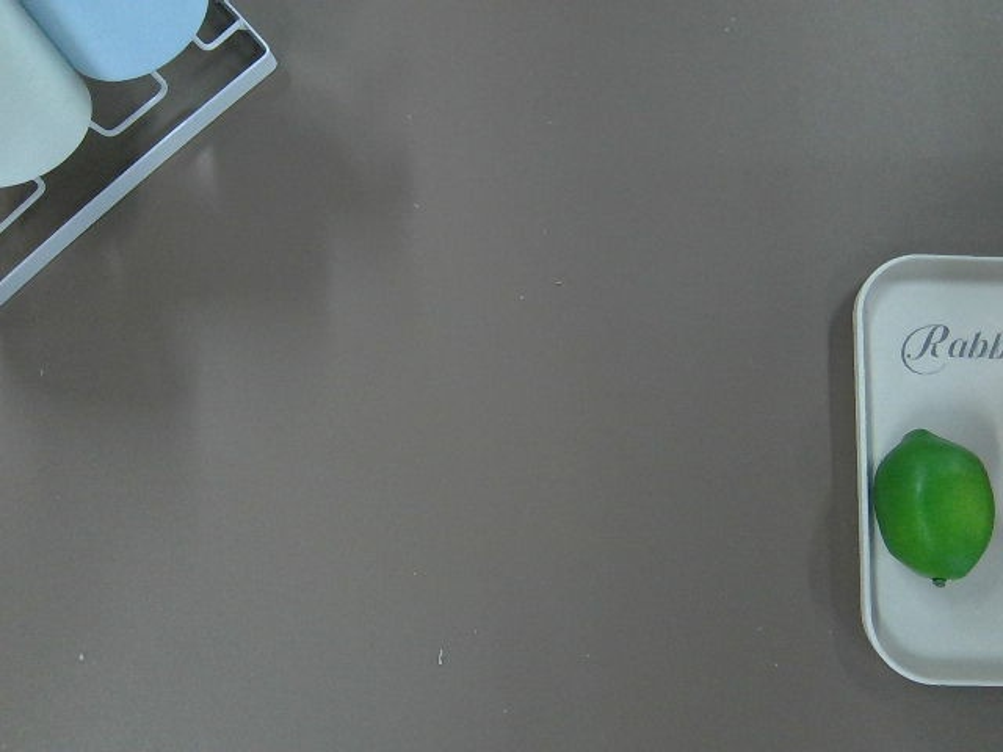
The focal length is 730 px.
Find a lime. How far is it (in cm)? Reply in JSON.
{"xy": [934, 509], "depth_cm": 33.6}
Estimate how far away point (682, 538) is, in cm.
38.3
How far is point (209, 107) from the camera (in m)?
0.407
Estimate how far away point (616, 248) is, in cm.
40.3
